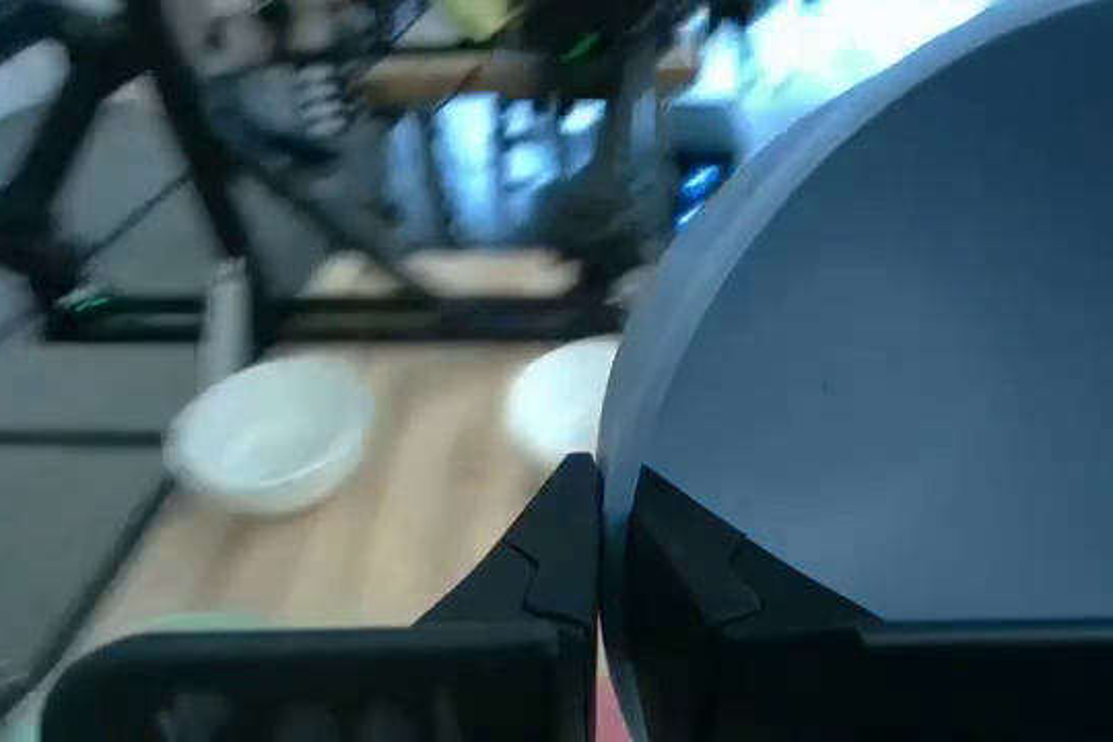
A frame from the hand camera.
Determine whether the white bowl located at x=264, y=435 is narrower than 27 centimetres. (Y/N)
Y

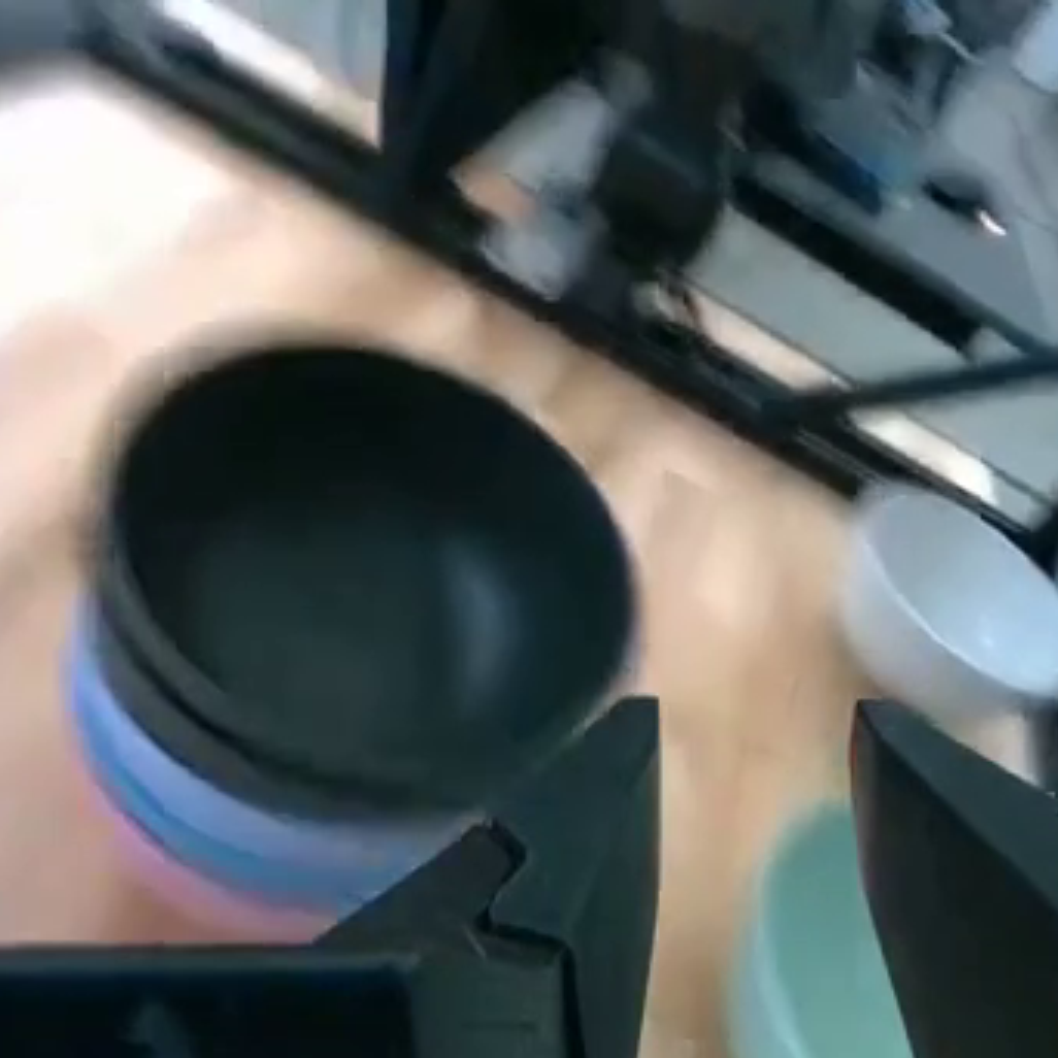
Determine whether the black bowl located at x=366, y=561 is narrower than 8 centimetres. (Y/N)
N

